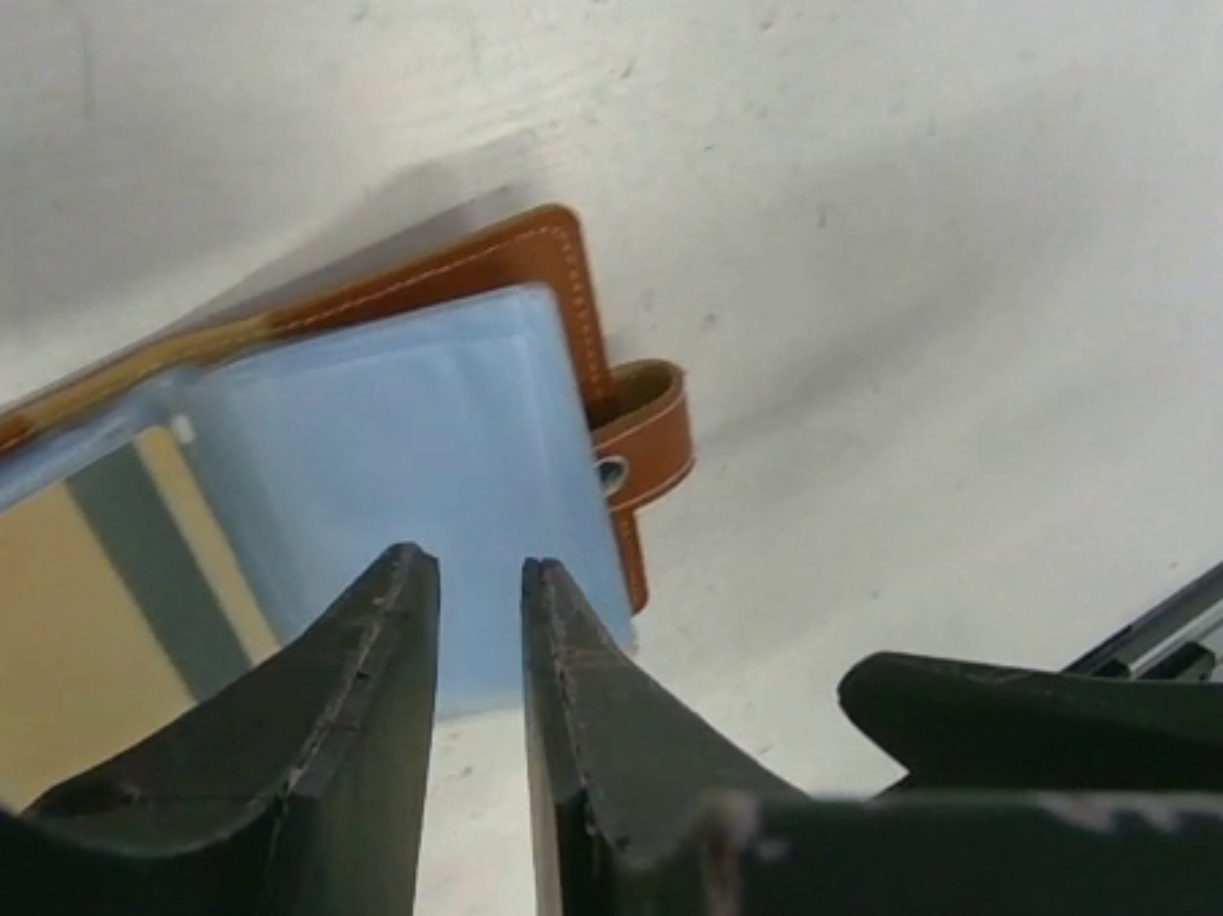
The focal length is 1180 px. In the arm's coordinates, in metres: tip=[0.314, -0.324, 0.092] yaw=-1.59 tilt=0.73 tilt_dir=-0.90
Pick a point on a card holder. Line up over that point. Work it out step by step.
Card holder: at (525, 251)
Going straight down, the gripper lands at: (254, 391)
Offset right in the image ≈ 0.054 m
Offset up in the image ≈ 0.017 m
Image right, in the arm's axes = (cos(yaw), sin(yaw)) = (cos(-1.59), sin(-1.59)) = (-0.019, -1.000)
Image up, in the arm's axes = (-sin(yaw), cos(yaw)) = (1.000, -0.019)
Move = offset right × image right + offset up × image up = 0.054 × (-0.019, -1.000) + 0.017 × (1.000, -0.019) = (0.016, -0.054) m
Target = tip + move = (0.314, -0.324) + (0.016, -0.054) = (0.330, -0.378) m
Length of the move = √(0.016² + (-0.054)²) = 0.056 m
Lined up already (within 0.02 m)? 0.056 ≥ 0.02, so no
